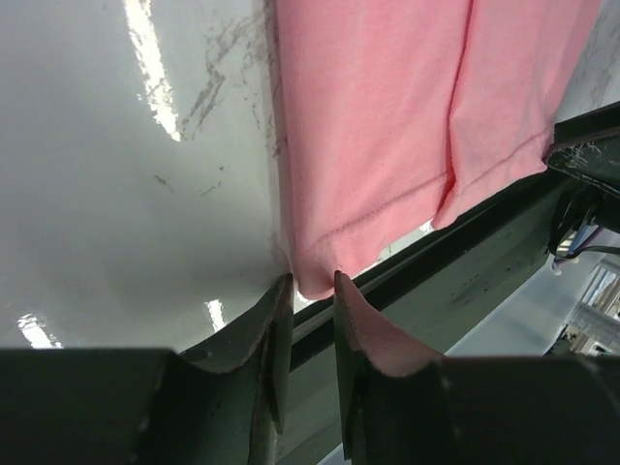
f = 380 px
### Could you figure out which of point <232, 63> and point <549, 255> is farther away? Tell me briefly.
Probably point <549, 255>.

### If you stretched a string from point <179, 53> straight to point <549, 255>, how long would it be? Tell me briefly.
Close to 16.7 inches.

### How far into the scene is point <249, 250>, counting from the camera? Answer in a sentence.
It's 5.1 inches away.

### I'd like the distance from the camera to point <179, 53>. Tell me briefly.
Depth: 3.4 inches.

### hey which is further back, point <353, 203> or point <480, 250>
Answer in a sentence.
Point <480, 250> lies farther out.

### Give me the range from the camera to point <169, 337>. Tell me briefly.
4.9 inches, roughly.

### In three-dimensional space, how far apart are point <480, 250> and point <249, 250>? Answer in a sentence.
I get 7.7 inches.

